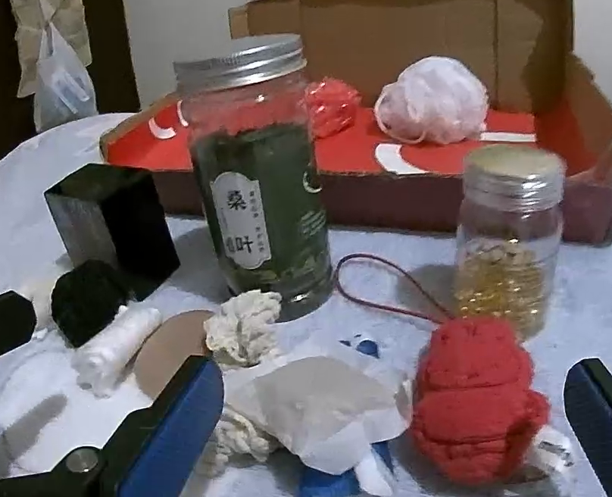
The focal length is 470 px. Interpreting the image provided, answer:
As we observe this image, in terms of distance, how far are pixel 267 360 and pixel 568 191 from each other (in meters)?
0.170

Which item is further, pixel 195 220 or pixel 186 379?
pixel 195 220

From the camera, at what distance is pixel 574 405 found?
9.4 cm

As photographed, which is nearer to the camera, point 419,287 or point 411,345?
point 411,345

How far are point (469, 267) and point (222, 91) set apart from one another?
121mm

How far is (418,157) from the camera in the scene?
1.189ft

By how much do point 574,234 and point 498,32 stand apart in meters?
0.273

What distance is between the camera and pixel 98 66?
1457 mm

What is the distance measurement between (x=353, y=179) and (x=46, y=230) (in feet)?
0.897

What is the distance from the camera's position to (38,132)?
1225mm

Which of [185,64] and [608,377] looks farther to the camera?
[185,64]

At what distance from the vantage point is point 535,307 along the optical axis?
17.8 centimetres

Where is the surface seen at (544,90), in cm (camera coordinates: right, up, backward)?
(23.8, 16.3, -41.2)

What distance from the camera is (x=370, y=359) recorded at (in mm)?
163

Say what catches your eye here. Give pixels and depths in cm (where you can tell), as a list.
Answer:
- cream rope knot (248,328)
- dark box (111,229): 23.5 cm
- cardboard box (592,146)
- red knitted toy (479,404): 12.8 cm
- red mesh ball (331,104)
- crumpled white paper (320,404): 13.9 cm

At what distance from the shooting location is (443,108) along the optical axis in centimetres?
35.9

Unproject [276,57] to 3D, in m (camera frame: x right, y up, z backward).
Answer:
(-0.013, 0.074, -0.172)

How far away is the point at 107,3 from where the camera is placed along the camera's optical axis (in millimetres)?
1416
